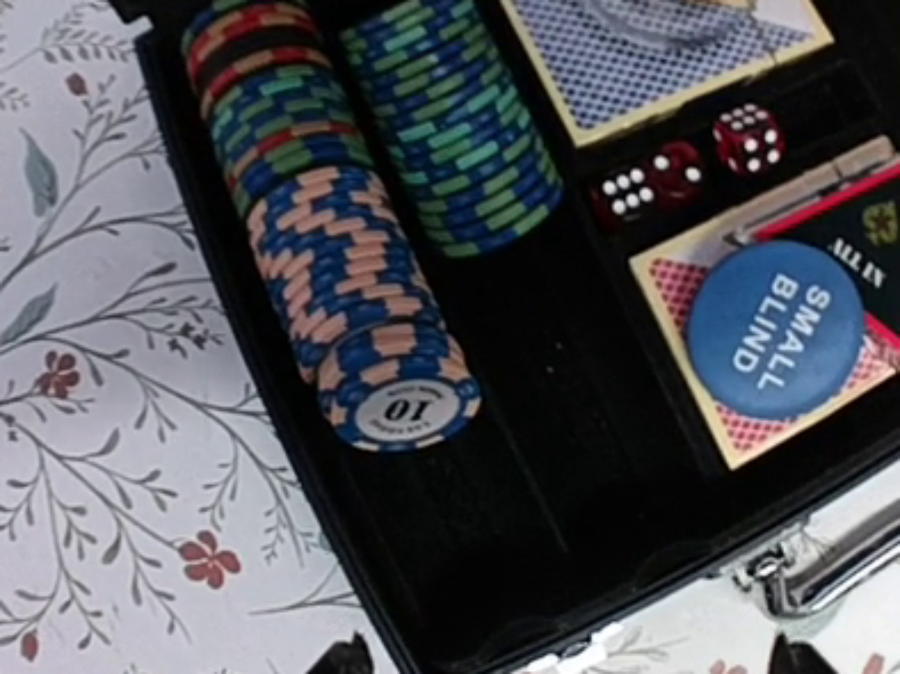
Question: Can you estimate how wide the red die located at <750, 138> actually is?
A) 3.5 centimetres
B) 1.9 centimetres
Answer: B

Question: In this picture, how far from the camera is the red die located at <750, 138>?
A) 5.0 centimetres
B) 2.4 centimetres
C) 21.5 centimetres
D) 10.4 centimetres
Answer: C

